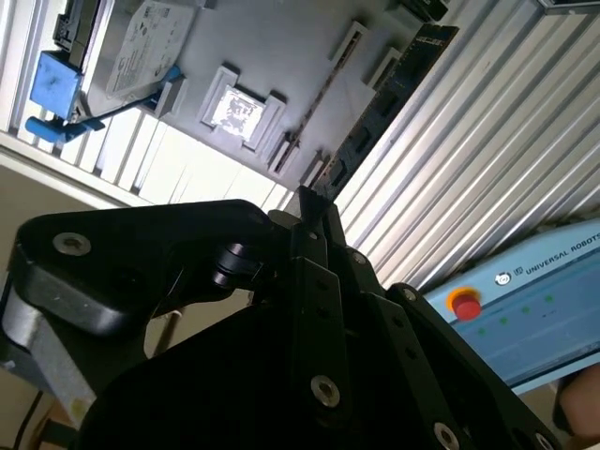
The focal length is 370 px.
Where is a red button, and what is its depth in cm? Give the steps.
Pixel: (465, 305)
Edges: (461, 295), (472, 319)
Size in the image = sqrt((472 - 461)**2 + (319 - 295)**2) = 26 px
Real size ~ 2.9 cm
Depth = focal length * real size / size in the image = 370 * 2.9 / 26 = 41.3 cm
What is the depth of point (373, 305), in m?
0.09
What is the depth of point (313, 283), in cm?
9.0
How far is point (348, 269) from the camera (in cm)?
11.4
